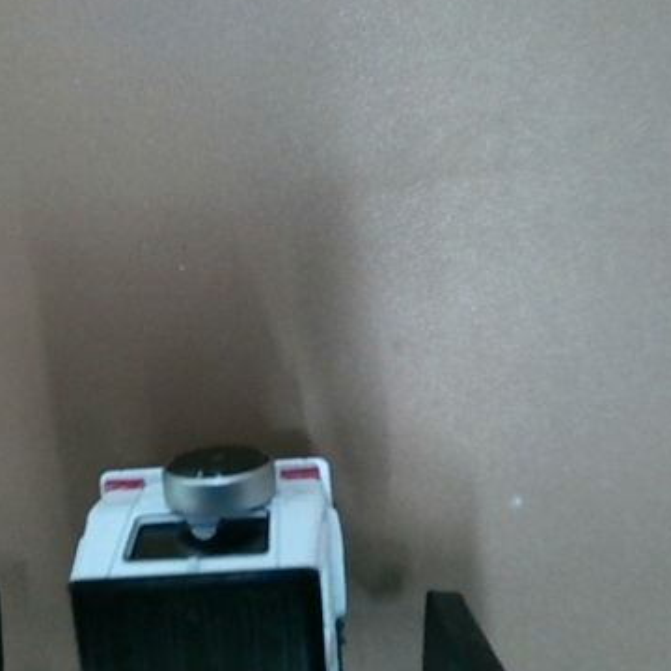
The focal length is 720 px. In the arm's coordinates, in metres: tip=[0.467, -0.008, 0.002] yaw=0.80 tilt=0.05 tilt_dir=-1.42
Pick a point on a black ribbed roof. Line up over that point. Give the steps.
Black ribbed roof: pixel (209, 645)
Going straight down, the gripper lands at: (219, 610)
Offset right in the picture ≈ 0.002 m
Offset up in the picture ≈ 0.016 m (as if seen from straight overhead; perspective puts the point's pixel below the landing spot)
Picture right, in the arm's axes = (cos(yaw), sin(yaw)) = (cos(0.80), sin(0.80)) = (0.697, 0.717)
Picture up, in the arm's axes = (-sin(yaw), cos(yaw)) = (-0.717, 0.697)
Move = offset right · picture right + offset up · picture up = 0.002 · (0.697, 0.717) + 0.016 · (-0.717, 0.697) = (-0.010, 0.013) m
Goal = tip + move = (0.467, -0.008) + (-0.010, 0.013) = (0.457, 0.005) m
Distance to move = √((-0.010)² + 0.013²) = 0.016 m
Lined up before moving (within 0.02 m)? 0.016 < 0.02, so yes
